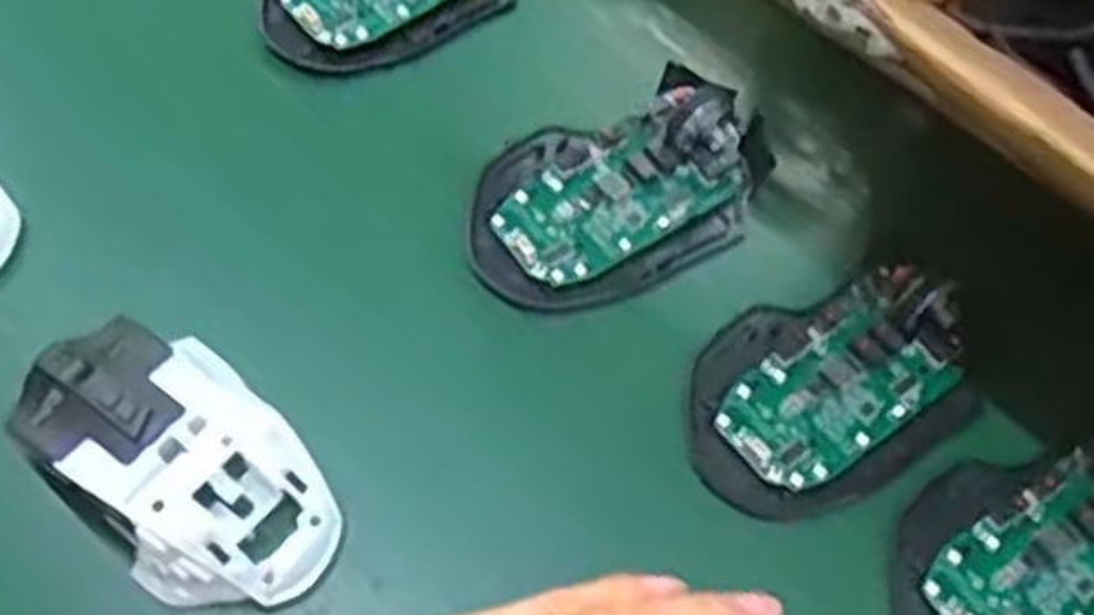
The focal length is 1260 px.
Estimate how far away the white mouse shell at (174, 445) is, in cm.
40.2
